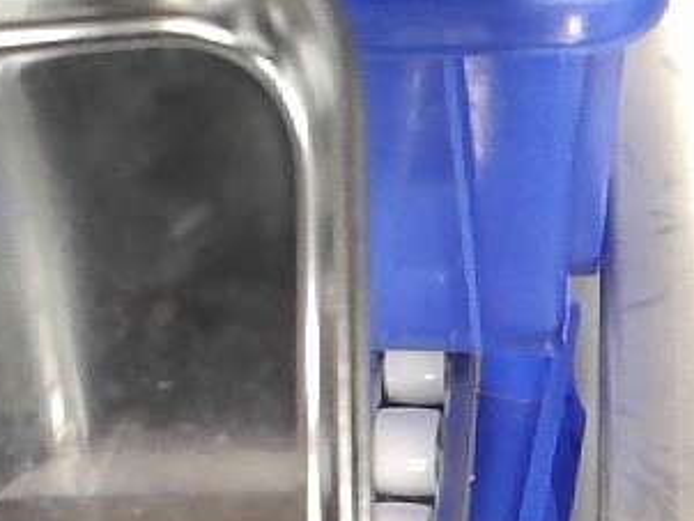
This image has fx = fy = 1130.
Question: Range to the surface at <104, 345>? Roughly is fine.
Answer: 0.18 m

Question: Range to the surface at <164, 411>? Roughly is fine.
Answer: 0.18 m

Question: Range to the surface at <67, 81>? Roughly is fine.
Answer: 0.17 m

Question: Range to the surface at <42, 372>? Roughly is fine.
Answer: 0.18 m

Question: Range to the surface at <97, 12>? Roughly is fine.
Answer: 0.16 m

